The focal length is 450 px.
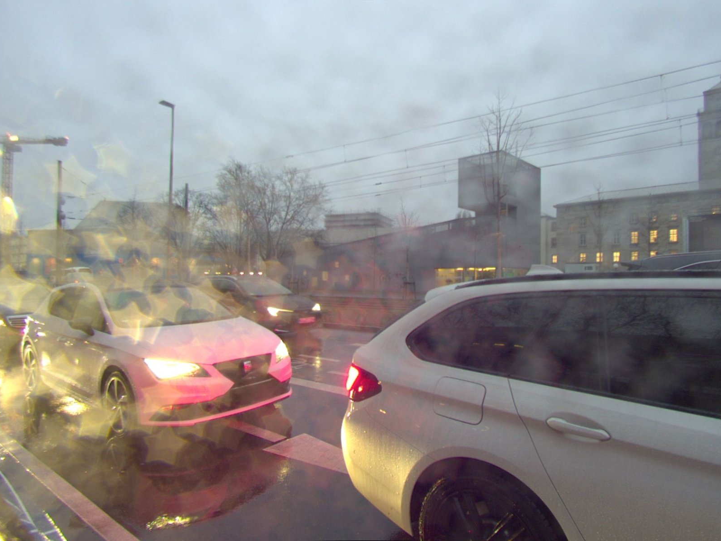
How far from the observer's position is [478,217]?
4730 cm

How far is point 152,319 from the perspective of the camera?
19.5ft

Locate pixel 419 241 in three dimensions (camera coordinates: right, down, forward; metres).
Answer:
(6.40, -3.03, 48.45)

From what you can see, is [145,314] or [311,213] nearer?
[145,314]

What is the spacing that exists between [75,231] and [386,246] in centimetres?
3058

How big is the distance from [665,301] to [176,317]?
571 cm

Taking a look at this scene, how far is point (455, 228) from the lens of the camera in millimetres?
45279

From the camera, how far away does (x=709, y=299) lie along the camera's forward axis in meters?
1.63

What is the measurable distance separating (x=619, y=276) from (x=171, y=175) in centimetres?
2051

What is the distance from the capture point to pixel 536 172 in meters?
48.2

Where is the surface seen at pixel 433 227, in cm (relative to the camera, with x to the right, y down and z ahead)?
(771, -441, 4710)

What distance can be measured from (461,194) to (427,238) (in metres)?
5.68

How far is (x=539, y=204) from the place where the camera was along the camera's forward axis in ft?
159

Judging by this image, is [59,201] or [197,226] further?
[197,226]

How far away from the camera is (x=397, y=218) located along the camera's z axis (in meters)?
26.3

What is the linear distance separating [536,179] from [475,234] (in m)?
10.8

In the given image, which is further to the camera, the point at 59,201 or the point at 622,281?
the point at 59,201

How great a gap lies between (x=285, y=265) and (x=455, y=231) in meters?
28.6

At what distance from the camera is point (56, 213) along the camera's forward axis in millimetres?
33881

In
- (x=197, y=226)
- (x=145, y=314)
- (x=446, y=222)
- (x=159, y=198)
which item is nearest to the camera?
(x=145, y=314)

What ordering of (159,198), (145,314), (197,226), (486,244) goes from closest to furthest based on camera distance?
(145,314), (486,244), (197,226), (159,198)

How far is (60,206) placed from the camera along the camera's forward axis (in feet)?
112

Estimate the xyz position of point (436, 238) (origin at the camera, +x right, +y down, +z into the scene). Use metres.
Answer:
(7.98, -3.25, 46.95)
